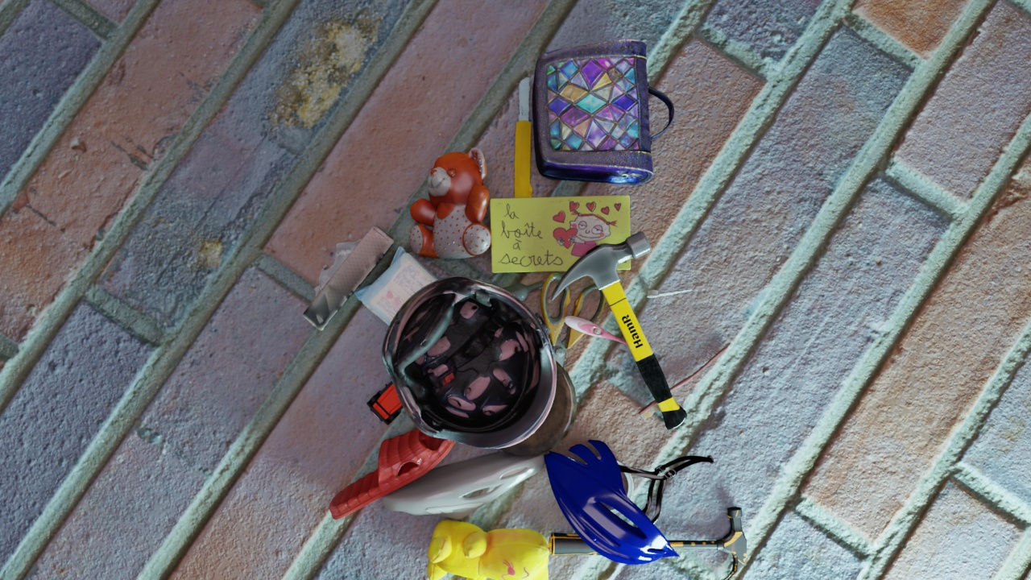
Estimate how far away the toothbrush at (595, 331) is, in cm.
120.0
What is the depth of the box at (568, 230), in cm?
118.2
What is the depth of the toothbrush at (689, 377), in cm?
120.9
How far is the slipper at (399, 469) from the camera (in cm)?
116.1
